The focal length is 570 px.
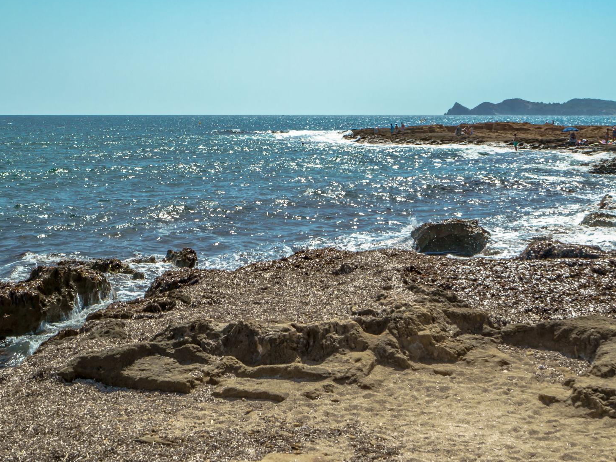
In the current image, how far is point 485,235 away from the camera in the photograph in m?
15.5

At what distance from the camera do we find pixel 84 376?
7.05 m

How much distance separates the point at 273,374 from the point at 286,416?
1.01 metres

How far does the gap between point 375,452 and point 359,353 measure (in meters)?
2.10

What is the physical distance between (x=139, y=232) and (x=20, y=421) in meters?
13.7

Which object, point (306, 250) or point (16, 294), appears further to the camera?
point (306, 250)

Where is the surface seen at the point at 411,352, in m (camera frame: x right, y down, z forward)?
(1.32, 1.55, 7.43)

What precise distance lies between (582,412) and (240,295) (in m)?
6.07

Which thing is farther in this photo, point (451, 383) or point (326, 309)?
point (326, 309)

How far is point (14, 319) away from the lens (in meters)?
10.3

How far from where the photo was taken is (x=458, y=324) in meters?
8.23

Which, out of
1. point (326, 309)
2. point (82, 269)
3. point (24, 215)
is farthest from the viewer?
point (24, 215)

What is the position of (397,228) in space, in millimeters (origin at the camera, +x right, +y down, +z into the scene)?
(3016, -91, 19555)

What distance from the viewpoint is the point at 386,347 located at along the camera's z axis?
7.31 meters

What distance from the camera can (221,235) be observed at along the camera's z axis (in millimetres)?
18736

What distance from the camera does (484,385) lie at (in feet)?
22.1

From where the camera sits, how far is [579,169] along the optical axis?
118 ft

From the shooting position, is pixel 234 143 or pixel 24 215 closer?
pixel 24 215

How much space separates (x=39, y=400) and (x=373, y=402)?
3.78 m

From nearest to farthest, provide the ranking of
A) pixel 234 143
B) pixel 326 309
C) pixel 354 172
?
pixel 326 309 < pixel 354 172 < pixel 234 143

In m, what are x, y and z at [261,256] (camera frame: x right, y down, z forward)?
(-1.29, 0.71, 15.79)

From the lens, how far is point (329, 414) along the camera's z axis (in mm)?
5984

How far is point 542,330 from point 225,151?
2182 inches
